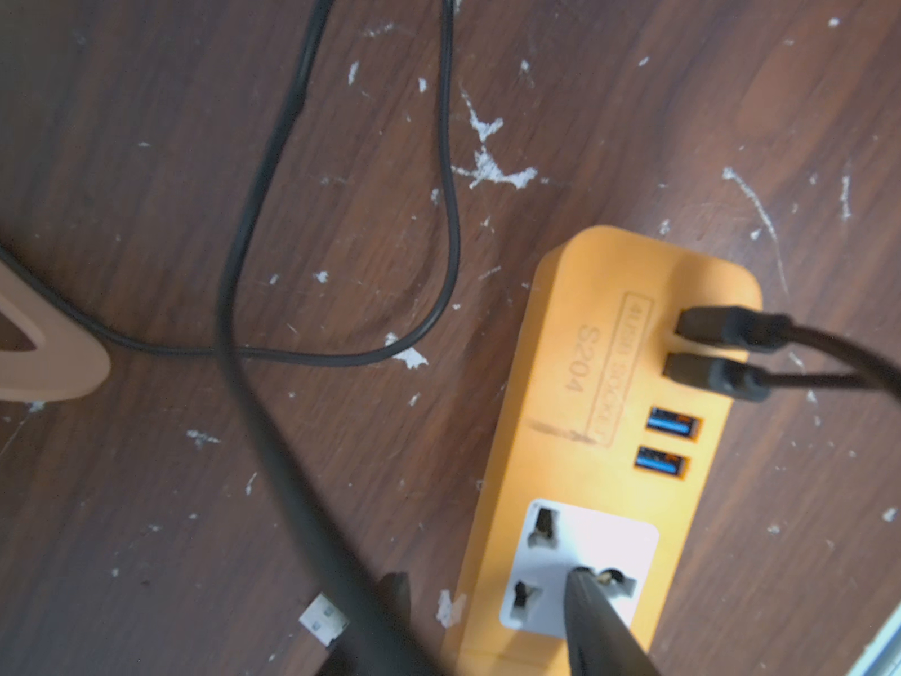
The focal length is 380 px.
fingertips → the socket at x=615, y=538: 34mm.
